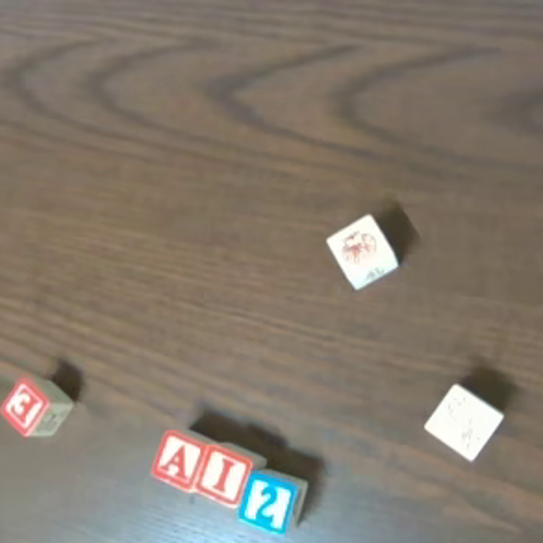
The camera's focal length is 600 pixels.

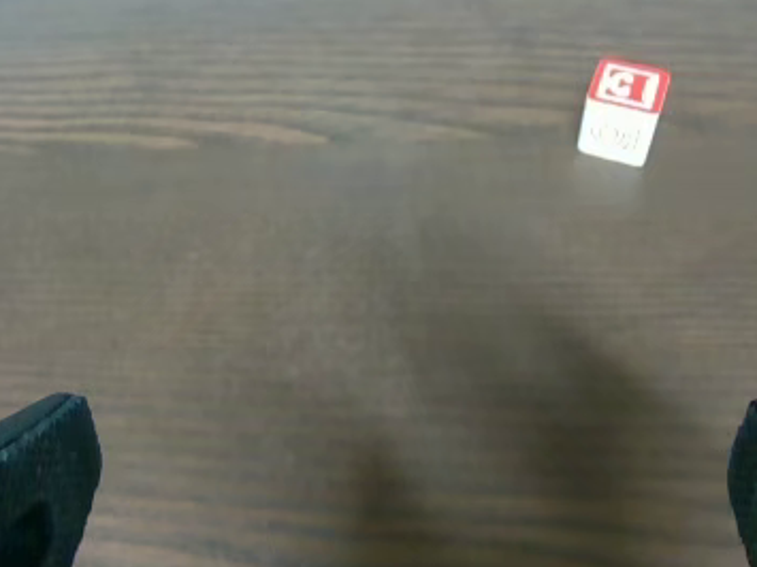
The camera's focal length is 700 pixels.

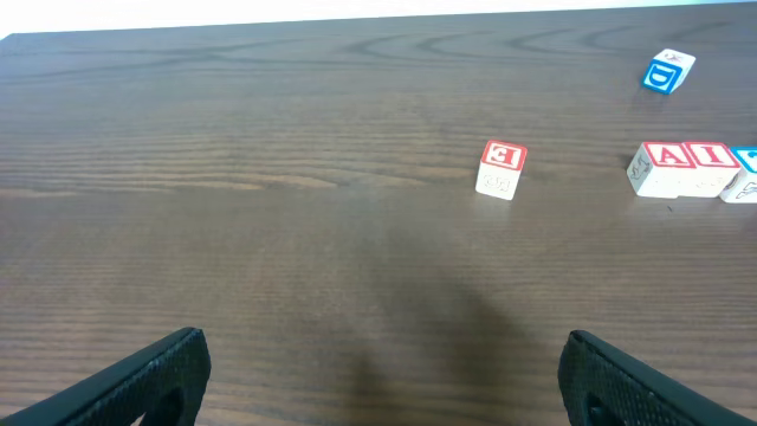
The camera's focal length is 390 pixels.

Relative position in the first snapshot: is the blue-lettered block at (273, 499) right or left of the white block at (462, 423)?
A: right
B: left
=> B
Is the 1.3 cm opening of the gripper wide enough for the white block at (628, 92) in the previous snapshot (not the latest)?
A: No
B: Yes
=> A
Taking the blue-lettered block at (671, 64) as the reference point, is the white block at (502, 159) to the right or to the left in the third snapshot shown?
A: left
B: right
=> A
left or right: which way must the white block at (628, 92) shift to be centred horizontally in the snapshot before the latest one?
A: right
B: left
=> B
